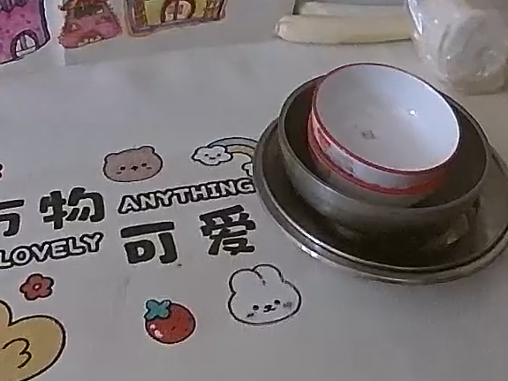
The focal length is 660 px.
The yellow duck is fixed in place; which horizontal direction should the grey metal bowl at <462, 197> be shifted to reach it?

left

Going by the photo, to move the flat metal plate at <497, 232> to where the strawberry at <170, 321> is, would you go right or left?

left

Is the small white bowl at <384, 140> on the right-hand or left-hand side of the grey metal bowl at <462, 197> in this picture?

left

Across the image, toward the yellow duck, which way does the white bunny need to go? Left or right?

left

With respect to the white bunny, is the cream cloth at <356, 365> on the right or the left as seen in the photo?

right

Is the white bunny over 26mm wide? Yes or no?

yes

